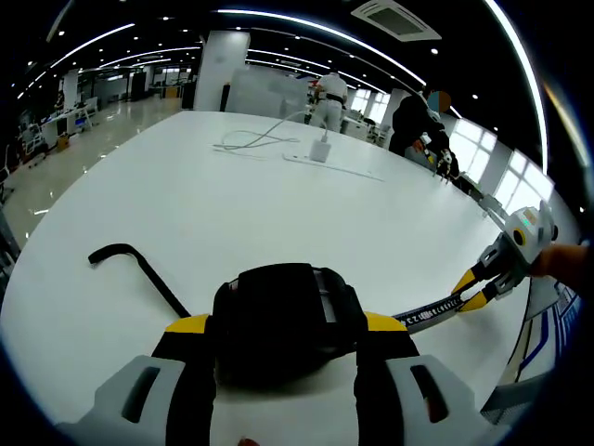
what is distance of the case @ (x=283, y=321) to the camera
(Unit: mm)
~74 mm.
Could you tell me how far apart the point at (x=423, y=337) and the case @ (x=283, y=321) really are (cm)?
~19.4 cm.
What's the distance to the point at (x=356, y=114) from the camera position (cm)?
~438.0 cm.
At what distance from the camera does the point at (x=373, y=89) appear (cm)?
~494.2 cm.
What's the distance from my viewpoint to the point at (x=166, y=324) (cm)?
~11.8 cm.
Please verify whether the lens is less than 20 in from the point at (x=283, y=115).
No.
